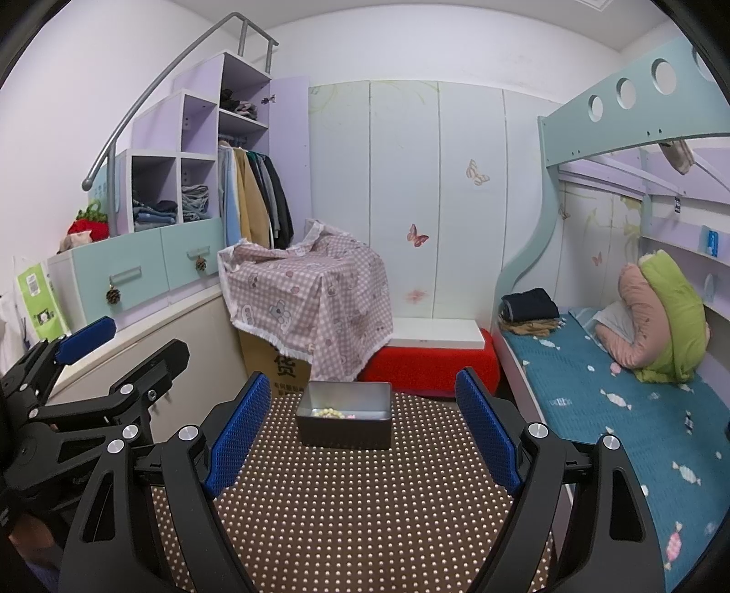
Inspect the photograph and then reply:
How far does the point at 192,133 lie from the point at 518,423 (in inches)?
60.77

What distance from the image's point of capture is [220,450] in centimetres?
7.0

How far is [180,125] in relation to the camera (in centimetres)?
78.4

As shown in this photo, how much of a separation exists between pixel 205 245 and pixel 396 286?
109.2 centimetres

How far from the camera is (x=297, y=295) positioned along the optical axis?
0.97m

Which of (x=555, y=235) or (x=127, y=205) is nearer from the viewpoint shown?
(x=127, y=205)

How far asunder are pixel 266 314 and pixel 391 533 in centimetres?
91.1

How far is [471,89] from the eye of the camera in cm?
120.1

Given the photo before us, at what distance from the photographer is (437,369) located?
1.41m

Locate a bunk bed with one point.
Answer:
(616, 392)

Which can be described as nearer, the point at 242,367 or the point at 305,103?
the point at 242,367

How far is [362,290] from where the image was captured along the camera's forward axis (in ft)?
4.24

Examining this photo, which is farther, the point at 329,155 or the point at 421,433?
the point at 329,155

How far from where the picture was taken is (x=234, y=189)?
3.636 feet

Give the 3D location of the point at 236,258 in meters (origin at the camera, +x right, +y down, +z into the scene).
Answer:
(-0.511, -0.189, 1.085)

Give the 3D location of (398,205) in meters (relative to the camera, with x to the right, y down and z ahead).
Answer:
(0.217, -0.560, 1.532)

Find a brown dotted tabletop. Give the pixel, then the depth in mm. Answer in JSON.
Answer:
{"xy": [356, 511], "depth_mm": 289}

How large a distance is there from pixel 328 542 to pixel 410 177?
1.61m

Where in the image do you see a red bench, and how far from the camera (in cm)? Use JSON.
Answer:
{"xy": [434, 365], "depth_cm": 140.7}

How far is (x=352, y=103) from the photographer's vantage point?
1.37 m

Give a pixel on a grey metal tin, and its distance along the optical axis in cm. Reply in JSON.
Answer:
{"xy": [345, 420], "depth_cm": 37.9}
